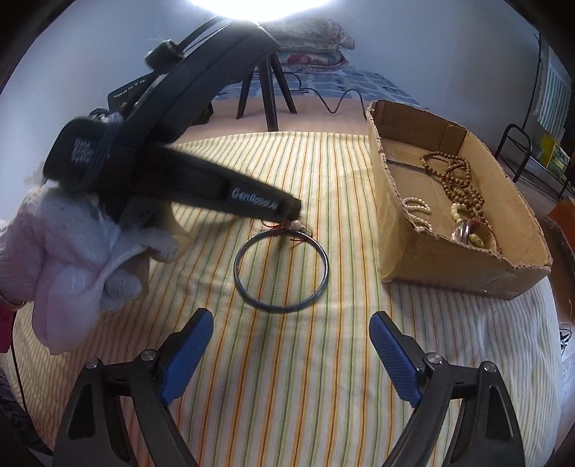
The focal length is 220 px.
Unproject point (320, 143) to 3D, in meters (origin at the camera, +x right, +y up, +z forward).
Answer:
(0.044, 0.147, 0.280)

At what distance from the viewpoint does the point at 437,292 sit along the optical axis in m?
0.15

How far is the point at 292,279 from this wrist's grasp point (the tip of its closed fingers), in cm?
3.3

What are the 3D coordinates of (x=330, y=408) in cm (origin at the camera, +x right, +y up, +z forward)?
(2.5, -9.5, 10.5)

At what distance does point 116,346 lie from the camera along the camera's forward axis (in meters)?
0.12

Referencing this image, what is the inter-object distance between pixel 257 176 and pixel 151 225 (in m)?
0.17

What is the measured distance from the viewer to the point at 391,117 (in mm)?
258

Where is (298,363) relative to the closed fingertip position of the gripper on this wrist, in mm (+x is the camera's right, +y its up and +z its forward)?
(5, -34, -5)

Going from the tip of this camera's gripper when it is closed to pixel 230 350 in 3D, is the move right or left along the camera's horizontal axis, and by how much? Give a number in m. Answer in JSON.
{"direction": "left", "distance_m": 0.039}

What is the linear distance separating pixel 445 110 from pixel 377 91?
113.8 centimetres

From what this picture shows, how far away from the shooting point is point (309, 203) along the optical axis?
204 mm

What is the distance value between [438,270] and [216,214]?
0.19m

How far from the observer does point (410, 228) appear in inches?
4.16

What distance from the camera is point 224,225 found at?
0.631 ft

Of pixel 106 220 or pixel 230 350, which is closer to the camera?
pixel 106 220

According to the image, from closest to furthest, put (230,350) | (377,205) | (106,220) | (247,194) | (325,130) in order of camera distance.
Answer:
1. (106,220)
2. (247,194)
3. (230,350)
4. (377,205)
5. (325,130)

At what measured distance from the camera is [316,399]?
11.0 centimetres

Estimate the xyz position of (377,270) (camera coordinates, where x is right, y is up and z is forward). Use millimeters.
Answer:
(69, -16, 161)

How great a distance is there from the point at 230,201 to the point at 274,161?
178 mm

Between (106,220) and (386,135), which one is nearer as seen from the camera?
(106,220)

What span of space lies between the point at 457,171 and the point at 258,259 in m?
0.31

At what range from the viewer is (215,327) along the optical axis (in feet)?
0.45

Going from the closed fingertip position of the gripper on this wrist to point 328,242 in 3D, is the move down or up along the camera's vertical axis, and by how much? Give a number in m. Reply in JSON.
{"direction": "up", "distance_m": 0.042}

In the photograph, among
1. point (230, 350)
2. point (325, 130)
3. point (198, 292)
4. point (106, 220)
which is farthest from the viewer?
point (325, 130)

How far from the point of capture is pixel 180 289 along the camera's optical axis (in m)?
0.15

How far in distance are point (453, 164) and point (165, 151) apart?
349 millimetres

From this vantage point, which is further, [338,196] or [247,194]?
[338,196]
